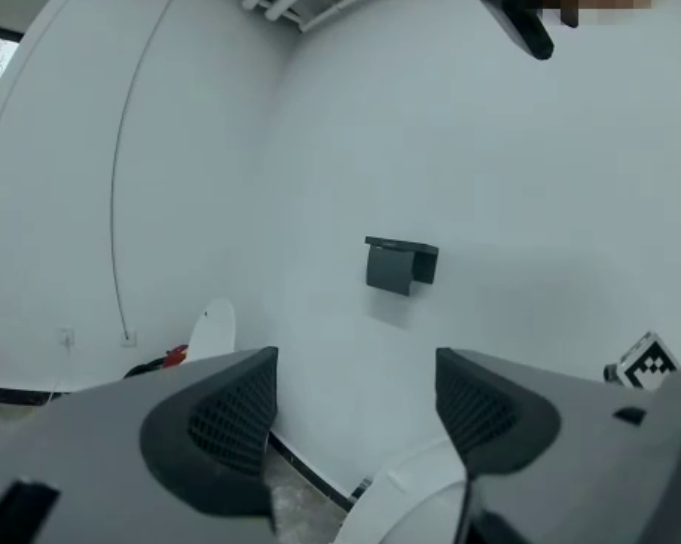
| pixel 561,311 camera depth | 36.4 cm. |
| point-to-point distance pixel 207,329–pixel 411,136 | 95.9 cm. |
| pixel 481,314 camera range | 48.6 cm. |
| distance between pixel 150,213 and pixel 481,314 | 141.3 cm. |
| camera proximity pixel 341,97 vs pixel 411,136 | Pixel 411,136. |
| lens-to-pixel 540,244 distance | 39.7 cm. |
| farther from camera (pixel 207,329 vs pixel 150,213) | Pixel 150,213. |
| real distance pixel 341,97 to pixel 540,244 | 97.8 cm. |
